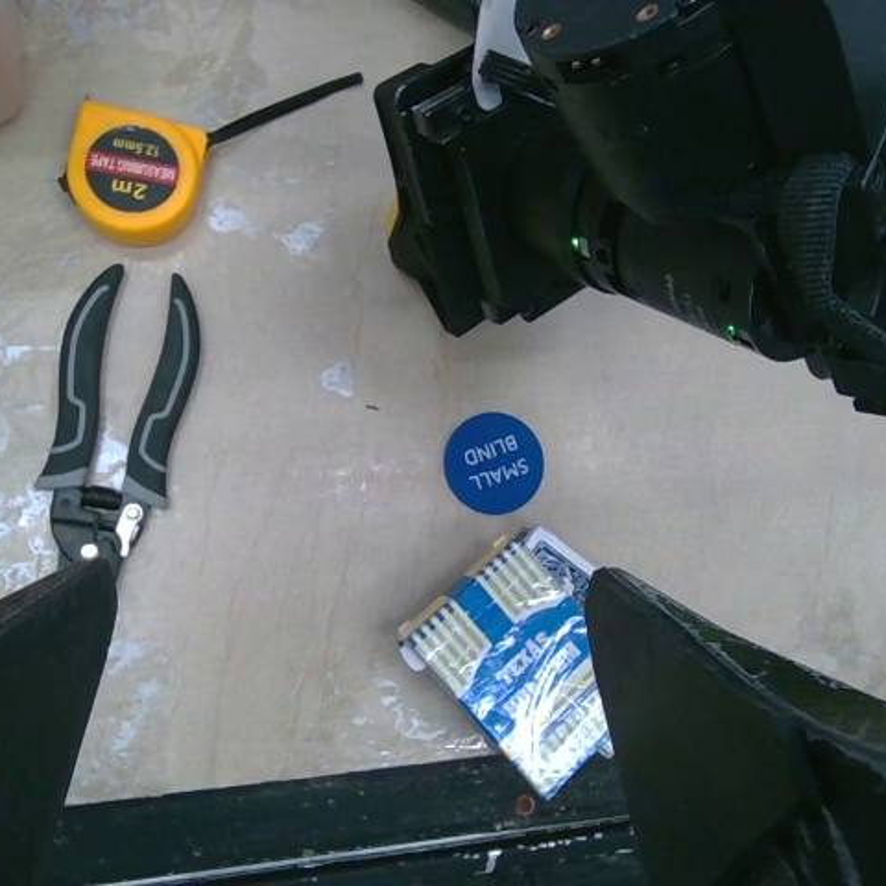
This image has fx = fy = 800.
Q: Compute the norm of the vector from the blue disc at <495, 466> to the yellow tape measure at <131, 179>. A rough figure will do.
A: 8 inches.
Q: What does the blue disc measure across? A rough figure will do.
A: 2 inches.
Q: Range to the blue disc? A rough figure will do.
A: 15 inches.
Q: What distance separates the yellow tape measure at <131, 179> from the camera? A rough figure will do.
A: 14 inches.
